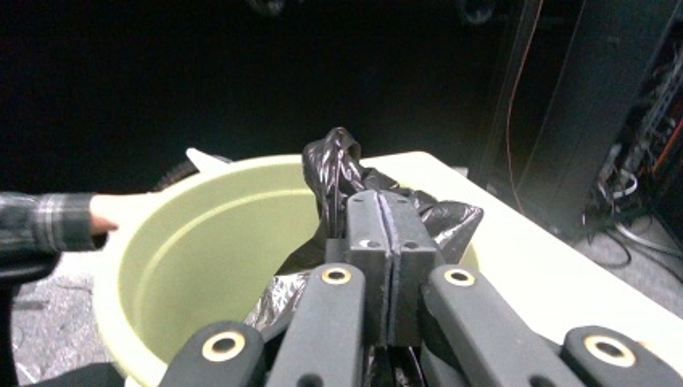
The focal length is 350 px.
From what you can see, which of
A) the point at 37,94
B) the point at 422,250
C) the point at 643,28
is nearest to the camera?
the point at 422,250

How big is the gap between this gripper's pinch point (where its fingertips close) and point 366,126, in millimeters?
1376

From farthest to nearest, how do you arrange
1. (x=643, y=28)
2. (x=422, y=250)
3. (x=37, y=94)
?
1. (x=643, y=28)
2. (x=37, y=94)
3. (x=422, y=250)

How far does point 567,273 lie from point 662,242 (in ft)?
5.573

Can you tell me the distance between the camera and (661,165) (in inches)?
64.97

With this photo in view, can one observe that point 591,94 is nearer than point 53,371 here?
No

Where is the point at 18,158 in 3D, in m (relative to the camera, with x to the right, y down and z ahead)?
(-0.994, -0.106, 1.072)

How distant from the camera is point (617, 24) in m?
1.234

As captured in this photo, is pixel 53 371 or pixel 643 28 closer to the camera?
pixel 53 371

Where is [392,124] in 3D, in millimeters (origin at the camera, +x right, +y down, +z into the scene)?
(218, -291, 1499)

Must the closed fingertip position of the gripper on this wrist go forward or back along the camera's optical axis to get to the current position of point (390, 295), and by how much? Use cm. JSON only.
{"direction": "back", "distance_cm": 3.2}

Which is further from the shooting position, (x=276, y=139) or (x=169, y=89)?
(x=276, y=139)

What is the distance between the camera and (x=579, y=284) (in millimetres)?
466

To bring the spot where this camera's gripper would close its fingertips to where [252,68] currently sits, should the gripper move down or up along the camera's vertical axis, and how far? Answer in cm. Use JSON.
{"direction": "up", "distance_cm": 43.0}

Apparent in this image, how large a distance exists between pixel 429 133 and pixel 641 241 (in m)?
1.163

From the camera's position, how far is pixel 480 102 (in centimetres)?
161.0

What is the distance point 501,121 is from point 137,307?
1628mm

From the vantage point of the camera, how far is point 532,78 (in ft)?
4.806

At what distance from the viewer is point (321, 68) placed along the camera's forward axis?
50.04 inches

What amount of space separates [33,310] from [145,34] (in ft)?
3.283

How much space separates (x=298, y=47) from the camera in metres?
1.207

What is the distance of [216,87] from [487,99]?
1.144m

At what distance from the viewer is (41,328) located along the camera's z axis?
1.132 metres

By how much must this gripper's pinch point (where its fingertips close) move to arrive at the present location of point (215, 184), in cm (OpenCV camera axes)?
(-10.4, -1.3, 15.2)

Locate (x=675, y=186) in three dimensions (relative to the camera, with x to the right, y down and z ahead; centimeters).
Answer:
(154.6, -3.2, 160.9)

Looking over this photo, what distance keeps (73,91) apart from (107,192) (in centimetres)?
34.9

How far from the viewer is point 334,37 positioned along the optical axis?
1237mm
